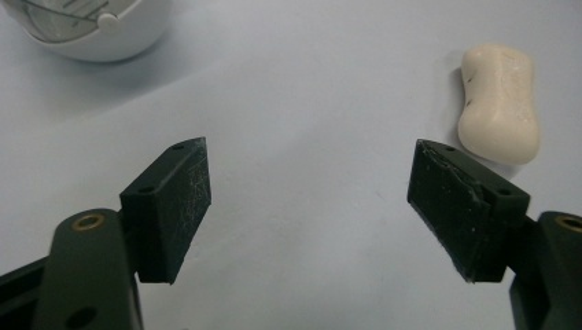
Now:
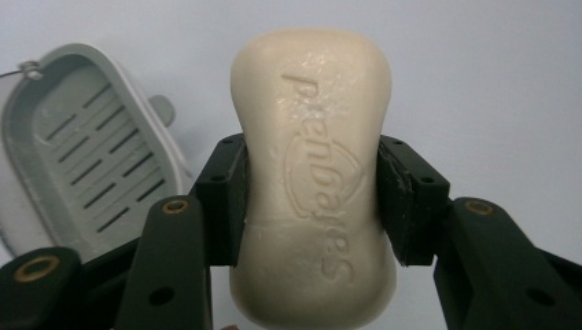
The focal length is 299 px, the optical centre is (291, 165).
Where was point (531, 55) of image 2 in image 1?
[474, 0]
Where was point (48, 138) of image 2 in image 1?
out of view
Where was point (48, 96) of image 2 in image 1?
out of view
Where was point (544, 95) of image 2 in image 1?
[485, 27]
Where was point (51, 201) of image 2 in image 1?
out of view
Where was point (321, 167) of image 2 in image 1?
out of view
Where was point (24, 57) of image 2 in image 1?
out of view
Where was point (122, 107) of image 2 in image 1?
out of view
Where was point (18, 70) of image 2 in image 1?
out of view
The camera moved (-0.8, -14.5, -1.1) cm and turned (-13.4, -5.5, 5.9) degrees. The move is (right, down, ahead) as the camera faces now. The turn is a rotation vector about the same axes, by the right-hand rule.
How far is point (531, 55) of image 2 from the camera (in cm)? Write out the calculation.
Match in image 1: (474, 0)
Lens distortion: small
Without the rotation = (474, 0) rotated by (13.4, 5.5, -5.9) degrees = (532, -152)
Shift in y = -152 - 55 = -207 px
Pixels from centre = -152 - 165 = -317 px
Depth = (focal length × move down - pixels from centre × move ahead) / shift = (299 × (-14.5) - (-317) × (-1.1)) / (-207) = (-4335.5 - 348.7) / (-207) = -4684.2 / (-207) = 22.6 cm
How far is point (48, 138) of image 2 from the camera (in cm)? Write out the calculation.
Match in image 1: out of view, so can't triangulate
Depth ≈ 17.5 cm
